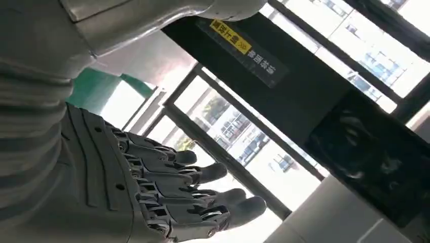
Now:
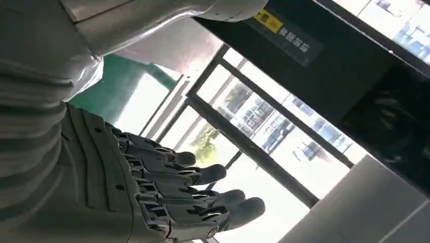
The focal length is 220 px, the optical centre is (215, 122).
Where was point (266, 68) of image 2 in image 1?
[235, 87]
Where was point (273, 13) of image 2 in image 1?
[243, 36]
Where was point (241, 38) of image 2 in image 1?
[211, 57]
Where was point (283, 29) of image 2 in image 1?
[252, 51]
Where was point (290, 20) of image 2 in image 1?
[259, 43]
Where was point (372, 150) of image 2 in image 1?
[333, 168]
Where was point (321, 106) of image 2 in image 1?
[286, 126]
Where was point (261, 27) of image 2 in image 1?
[231, 47]
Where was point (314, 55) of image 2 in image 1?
[279, 78]
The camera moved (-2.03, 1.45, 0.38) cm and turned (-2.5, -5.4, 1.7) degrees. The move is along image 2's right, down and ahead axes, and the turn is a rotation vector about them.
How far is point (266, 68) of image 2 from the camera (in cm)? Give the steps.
In image 1: (235, 87)
Lens distortion: small
Without the rotation = (235, 87) rotated by (2.5, 5.4, -1.7) degrees = (255, 76)
Shift in x = 255 − 266 = -11 px
Pixels from centre = 255 − 215 = 40 px
Depth = (focal length × move right − pixels from centre × move ahead) ÷ shift = (220 × (-2.03) − 40 × 0.38) ÷ (-11) = (-446.6 − 15.2) ÷ (-11) = -461.8 ÷ (-11) = 42.0 cm
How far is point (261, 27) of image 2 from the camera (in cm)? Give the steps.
In image 1: (231, 47)
Lens distortion: small
Without the rotation = (231, 47) rotated by (2.5, 5.4, -1.7) degrees = (250, 34)
Shift in x = 250 − 261 = -11 px
Pixels from centre = 250 − 215 = 35 px
Depth = (focal length × move right − pixels from centre × move ahead) ÷ shift = (220 × (-2.03) − 35 × 0.38) ÷ (-11) = (-446.6 − 13.3) ÷ (-11) = -459.9 ÷ (-11) = 41.8 cm
